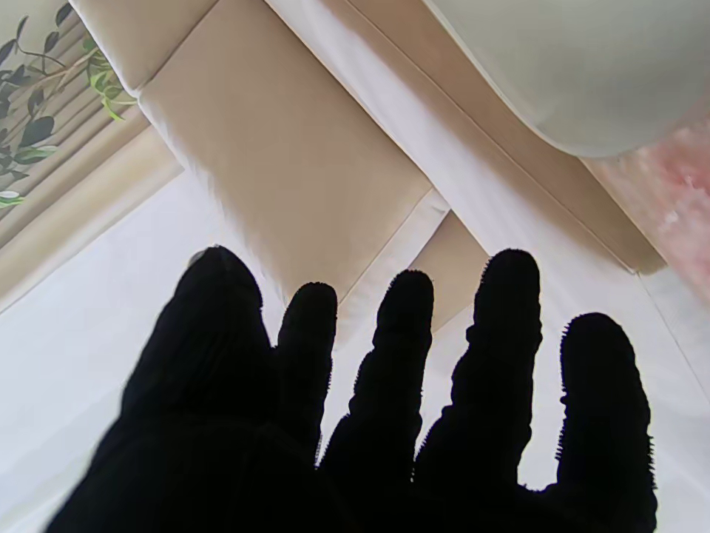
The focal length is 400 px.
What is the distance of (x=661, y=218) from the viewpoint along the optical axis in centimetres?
39.1

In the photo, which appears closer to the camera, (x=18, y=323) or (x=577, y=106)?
(x=577, y=106)

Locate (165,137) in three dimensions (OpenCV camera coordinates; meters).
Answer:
(-0.233, -0.158, 0.482)

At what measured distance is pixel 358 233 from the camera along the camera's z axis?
445 millimetres

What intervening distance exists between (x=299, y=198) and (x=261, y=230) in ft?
0.18

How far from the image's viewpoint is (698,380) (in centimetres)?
43.6

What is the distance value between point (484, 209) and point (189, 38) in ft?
1.42

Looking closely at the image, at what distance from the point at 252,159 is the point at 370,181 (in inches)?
5.66

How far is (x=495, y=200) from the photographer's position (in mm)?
440

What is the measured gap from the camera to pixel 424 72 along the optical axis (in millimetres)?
472

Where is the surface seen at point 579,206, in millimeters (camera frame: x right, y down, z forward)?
(237, -63, 445)

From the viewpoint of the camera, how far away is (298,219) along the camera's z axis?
0.45 meters

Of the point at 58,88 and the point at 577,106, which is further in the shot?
the point at 58,88

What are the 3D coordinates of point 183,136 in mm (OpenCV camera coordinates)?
(-212, -160, 487)

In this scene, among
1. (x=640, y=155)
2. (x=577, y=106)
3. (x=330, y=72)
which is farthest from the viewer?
(x=330, y=72)

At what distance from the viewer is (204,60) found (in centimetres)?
51.2

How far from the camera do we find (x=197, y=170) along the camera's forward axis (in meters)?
0.47

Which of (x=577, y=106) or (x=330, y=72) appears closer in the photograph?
(x=577, y=106)

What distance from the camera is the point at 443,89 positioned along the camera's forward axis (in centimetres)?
46.5

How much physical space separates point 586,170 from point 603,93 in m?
0.27

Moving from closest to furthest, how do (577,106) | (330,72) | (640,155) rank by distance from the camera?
(577,106) → (640,155) → (330,72)

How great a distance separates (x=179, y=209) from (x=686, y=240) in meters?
0.54

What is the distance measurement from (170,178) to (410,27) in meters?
0.35
